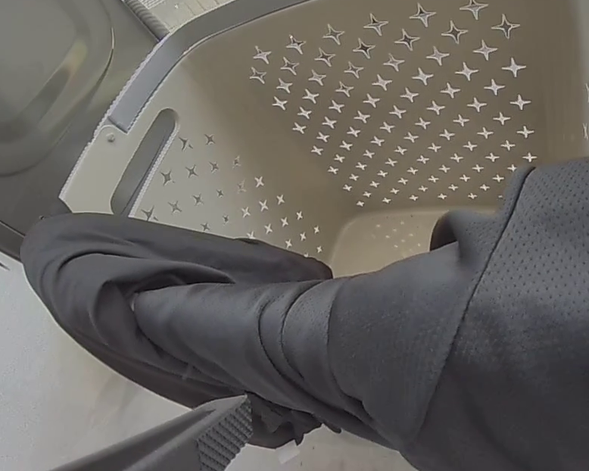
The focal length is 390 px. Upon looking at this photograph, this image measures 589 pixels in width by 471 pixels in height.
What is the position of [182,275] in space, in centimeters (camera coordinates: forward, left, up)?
(25.0, 6.9, -2.4)

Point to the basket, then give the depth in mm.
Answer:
[406,94], 332 mm

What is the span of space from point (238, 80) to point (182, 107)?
0.194 ft

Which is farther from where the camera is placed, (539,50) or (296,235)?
(296,235)

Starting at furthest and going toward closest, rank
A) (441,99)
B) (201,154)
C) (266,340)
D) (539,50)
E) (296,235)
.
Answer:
(296,235) → (201,154) → (441,99) → (539,50) → (266,340)

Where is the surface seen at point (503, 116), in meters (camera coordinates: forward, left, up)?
(0.304, -0.181, 0.107)

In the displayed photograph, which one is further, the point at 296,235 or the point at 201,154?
the point at 296,235

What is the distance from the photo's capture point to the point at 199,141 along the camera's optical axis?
0.39 metres

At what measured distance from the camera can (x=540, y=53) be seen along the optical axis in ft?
0.73

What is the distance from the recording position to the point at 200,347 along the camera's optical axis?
19.5 centimetres

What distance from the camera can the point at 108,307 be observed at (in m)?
0.22

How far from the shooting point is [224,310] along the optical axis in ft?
0.60

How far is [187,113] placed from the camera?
378 mm

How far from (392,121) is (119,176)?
256mm

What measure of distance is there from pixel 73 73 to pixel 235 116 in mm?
279

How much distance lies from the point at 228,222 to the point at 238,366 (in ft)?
0.83

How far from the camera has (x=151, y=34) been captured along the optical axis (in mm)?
591

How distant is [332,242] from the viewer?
0.55 meters
